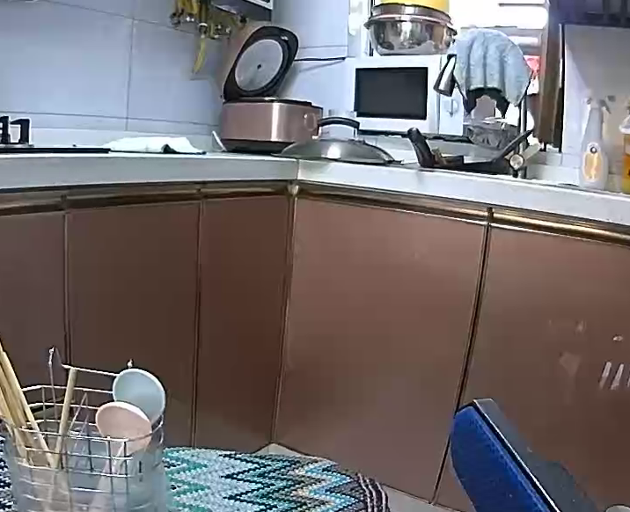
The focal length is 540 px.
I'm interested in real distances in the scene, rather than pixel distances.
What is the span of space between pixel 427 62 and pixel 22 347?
52.85 inches

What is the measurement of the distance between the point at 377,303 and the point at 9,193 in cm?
76.7

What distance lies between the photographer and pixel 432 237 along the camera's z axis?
3.509ft

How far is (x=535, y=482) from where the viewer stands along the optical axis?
0.091 meters

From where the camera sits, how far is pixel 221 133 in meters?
1.653

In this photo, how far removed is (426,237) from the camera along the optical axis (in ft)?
3.530

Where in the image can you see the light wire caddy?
(88, 490)

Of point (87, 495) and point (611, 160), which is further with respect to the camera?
point (611, 160)

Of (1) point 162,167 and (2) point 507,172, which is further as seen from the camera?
(2) point 507,172

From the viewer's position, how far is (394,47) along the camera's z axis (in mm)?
1607

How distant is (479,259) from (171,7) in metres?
1.170

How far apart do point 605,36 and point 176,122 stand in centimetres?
132.2

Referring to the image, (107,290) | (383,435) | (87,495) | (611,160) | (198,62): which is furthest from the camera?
(198,62)

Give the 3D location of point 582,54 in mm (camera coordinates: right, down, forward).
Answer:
(778, -552, 1333)

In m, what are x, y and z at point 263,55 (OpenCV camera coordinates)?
(-0.152, -0.644, 1.665)

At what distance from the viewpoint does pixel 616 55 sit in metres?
1.285

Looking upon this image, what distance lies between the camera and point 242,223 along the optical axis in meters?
1.081

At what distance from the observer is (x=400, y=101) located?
159.9 cm
